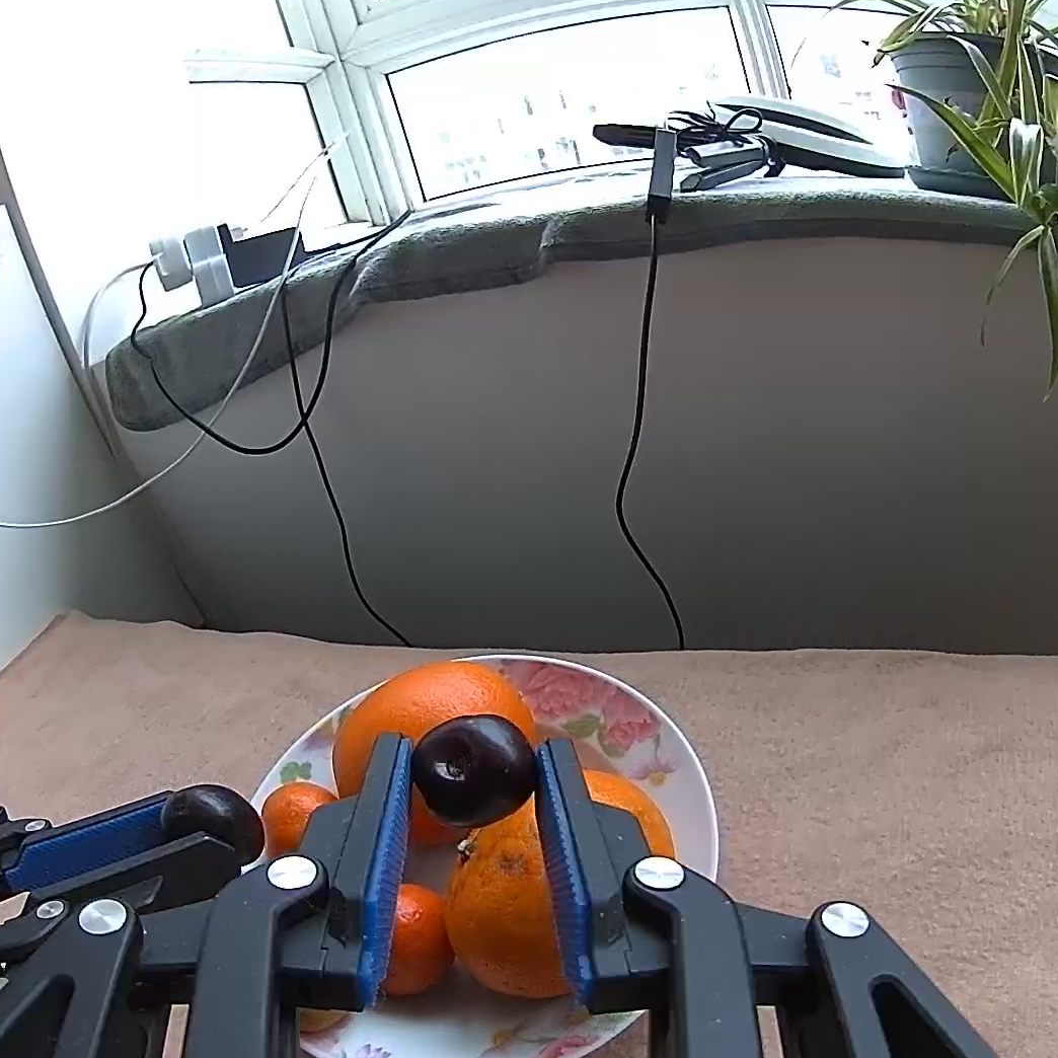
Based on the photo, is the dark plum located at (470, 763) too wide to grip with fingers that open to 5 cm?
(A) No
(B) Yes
A
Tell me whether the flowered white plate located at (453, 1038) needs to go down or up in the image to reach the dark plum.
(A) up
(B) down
A
